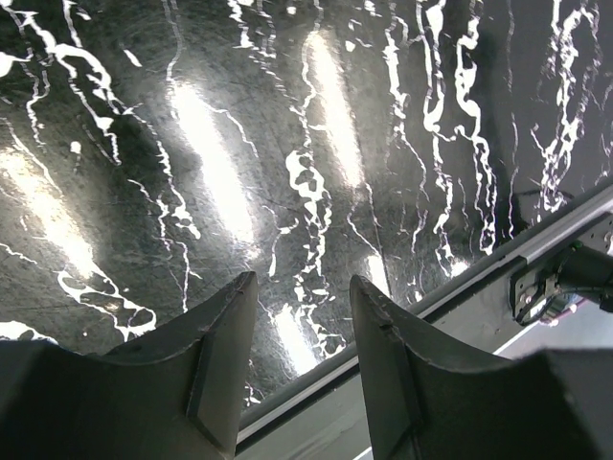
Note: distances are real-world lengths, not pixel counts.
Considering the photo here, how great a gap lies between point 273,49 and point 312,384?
0.975 feet

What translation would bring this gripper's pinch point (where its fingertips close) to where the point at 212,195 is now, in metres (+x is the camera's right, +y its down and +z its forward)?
(-0.063, -0.045, 0.105)

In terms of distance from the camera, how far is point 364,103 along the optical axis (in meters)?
0.283

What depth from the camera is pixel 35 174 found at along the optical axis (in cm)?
20.5

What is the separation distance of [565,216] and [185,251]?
1.548 feet

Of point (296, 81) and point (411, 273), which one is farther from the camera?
point (411, 273)

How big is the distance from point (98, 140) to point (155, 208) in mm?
51

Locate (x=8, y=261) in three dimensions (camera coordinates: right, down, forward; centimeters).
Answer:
(-17.3, 1.6, 21.3)

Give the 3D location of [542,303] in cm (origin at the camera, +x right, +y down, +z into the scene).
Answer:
(31.4, 9.3, 49.5)

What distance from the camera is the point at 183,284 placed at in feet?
0.876

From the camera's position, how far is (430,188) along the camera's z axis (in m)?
0.346

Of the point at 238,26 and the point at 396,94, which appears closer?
the point at 238,26

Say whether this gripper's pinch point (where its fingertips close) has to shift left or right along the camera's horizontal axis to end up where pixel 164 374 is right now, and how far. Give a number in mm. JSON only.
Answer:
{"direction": "left", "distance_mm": 21}

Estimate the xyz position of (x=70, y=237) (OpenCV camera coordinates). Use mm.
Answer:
(-144, 2, 223)

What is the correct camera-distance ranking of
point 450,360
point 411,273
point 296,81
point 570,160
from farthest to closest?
point 570,160
point 411,273
point 296,81
point 450,360

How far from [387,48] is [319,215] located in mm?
135

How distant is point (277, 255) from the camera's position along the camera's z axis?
0.295 m

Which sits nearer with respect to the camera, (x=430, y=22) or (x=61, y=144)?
(x=61, y=144)

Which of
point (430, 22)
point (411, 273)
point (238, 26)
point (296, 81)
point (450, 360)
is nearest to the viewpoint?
point (450, 360)

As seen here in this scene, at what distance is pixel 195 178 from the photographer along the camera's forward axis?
0.805 feet

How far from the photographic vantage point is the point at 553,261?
0.476m

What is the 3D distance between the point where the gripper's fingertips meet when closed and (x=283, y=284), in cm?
16.1

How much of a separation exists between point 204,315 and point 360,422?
0.382 meters

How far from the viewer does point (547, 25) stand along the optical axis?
0.341 metres

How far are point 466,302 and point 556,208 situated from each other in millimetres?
167

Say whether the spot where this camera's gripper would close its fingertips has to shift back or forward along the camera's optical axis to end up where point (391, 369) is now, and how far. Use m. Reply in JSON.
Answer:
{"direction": "back", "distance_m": 0.066}

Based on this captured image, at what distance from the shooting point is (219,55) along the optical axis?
0.743ft
